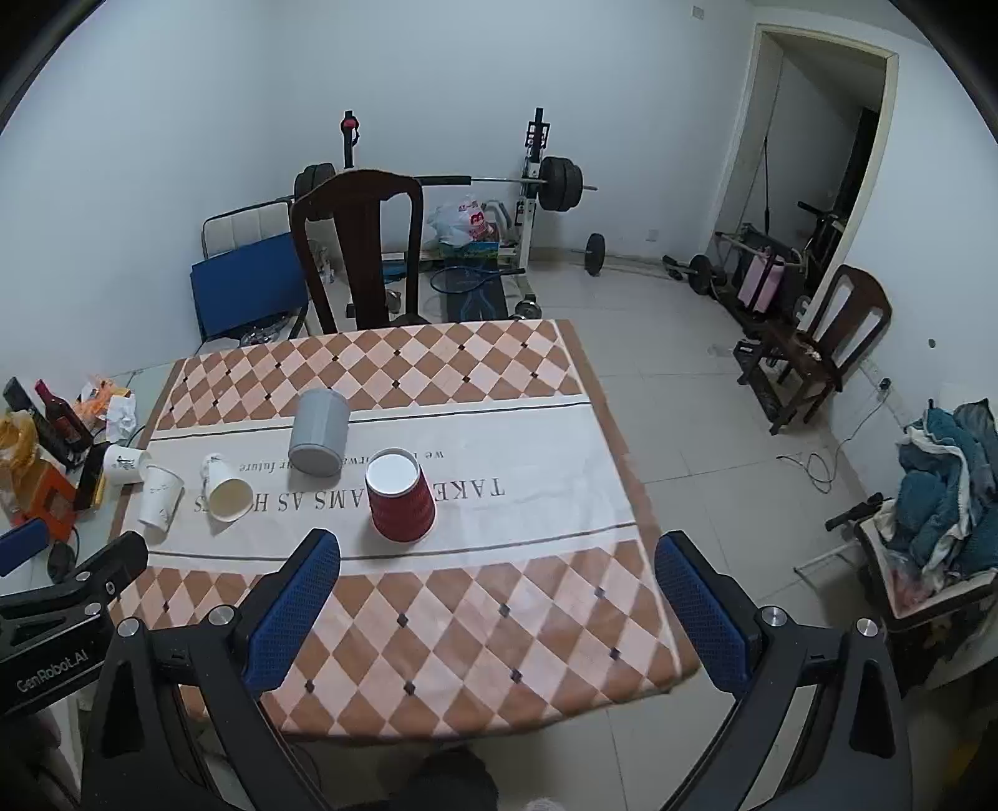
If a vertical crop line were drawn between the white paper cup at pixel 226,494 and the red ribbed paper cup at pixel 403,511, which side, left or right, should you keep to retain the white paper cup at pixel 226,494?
left

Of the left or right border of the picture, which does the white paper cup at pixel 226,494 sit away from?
right

